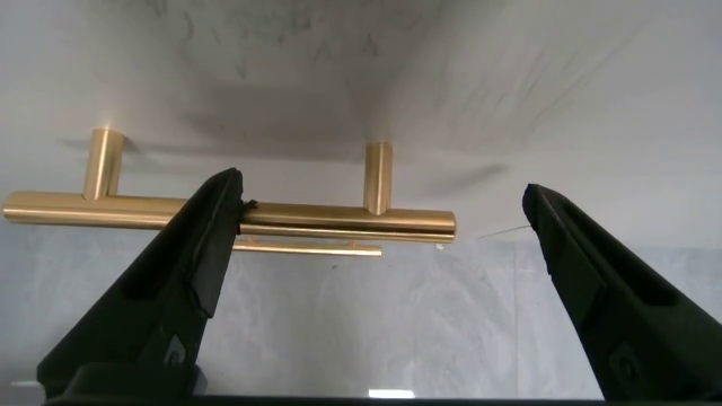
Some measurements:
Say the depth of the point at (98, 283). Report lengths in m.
Approximately 0.515m.
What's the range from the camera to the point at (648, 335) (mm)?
Its depth is about 71mm.
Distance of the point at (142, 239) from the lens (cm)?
Close to 52.0cm.
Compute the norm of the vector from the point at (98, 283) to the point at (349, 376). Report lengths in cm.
Just about 37.7cm.
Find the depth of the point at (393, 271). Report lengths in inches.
It's about 20.8in away.
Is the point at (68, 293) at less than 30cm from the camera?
No
